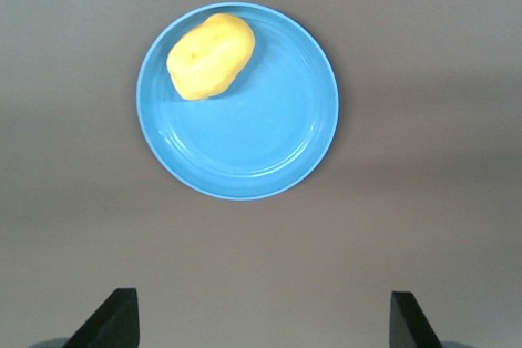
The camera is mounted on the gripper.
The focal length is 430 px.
What would you say the width of the plate at pixel (243, 144) is? Give it in m. Roughly is fine. Just the number.
Answer:
0.20
Report the depth value at the plate at pixel (243, 144). Give it in m. Roughly is fine. Just the number.
Answer:
0.45
